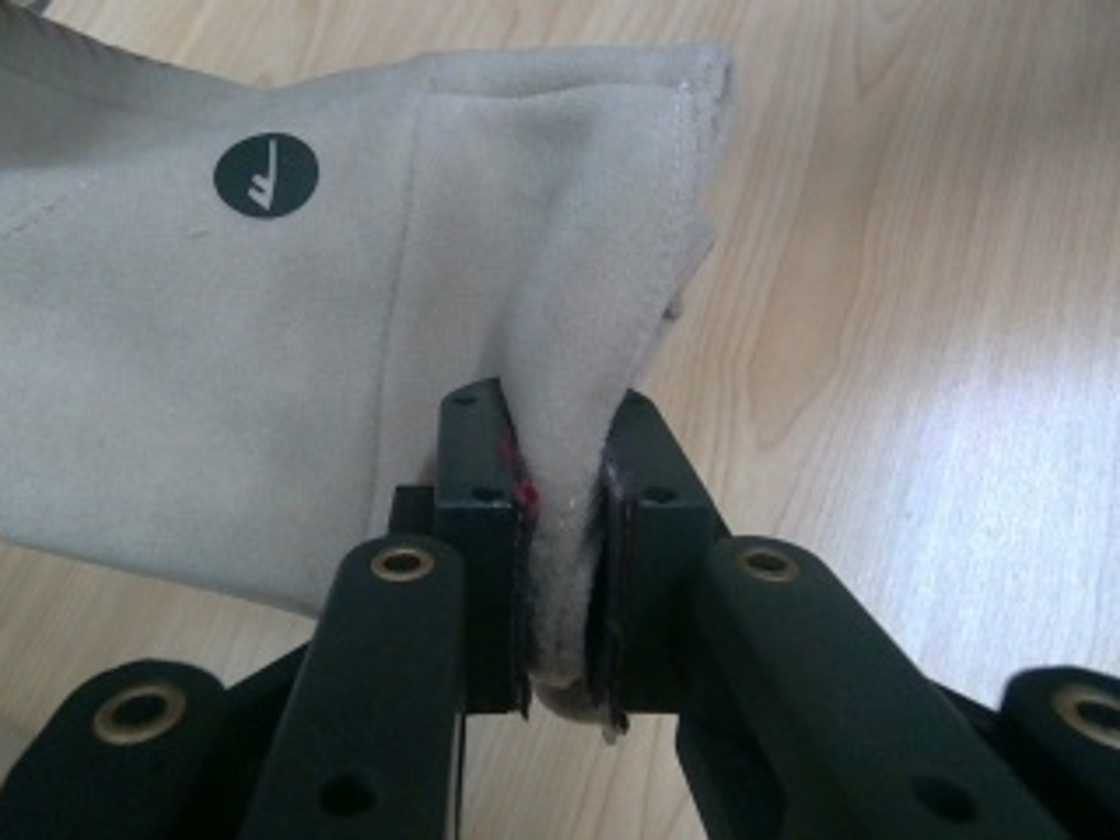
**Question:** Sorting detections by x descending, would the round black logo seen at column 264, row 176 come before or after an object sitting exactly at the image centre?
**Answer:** After.

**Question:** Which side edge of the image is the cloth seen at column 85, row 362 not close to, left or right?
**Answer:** Right.

